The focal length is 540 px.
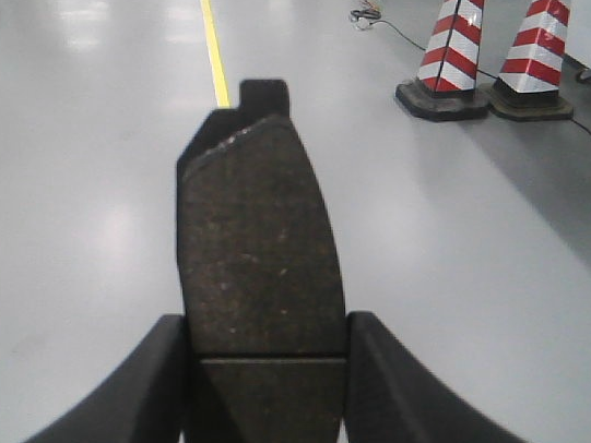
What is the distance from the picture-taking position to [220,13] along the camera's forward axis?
357.9 cm

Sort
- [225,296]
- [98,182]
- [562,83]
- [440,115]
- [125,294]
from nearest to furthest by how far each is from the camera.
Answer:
[225,296] < [125,294] < [98,182] < [440,115] < [562,83]

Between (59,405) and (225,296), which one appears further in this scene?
(59,405)

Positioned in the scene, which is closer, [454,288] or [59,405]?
[59,405]

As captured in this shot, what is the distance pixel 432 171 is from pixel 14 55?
7.641 ft

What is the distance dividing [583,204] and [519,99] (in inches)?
28.66

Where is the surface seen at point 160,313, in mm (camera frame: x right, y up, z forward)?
(-366, -249, 1435)

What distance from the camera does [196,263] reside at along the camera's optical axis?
0.122m

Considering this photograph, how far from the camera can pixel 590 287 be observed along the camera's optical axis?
5.340 ft

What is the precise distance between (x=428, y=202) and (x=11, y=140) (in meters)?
1.673

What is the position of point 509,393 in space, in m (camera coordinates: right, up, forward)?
(0.505, -0.407, 1.313)

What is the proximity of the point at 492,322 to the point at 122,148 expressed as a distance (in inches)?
58.56

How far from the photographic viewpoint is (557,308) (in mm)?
1552

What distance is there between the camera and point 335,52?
3089 mm

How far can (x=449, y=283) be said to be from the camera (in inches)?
63.33

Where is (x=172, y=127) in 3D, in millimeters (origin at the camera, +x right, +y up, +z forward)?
(-534, 408, 2291)

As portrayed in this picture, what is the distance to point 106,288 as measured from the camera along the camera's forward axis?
1.506m

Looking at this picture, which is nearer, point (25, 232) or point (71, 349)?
point (71, 349)

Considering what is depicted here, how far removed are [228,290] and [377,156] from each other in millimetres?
2099

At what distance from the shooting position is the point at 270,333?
0.124 m

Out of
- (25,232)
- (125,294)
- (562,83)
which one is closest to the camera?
(125,294)

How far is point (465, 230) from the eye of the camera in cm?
181.6
